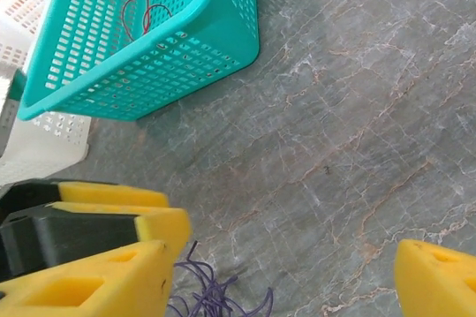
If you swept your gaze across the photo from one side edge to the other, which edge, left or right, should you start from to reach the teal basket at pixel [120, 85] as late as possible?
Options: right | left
right
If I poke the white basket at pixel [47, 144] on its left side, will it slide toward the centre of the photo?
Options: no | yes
yes
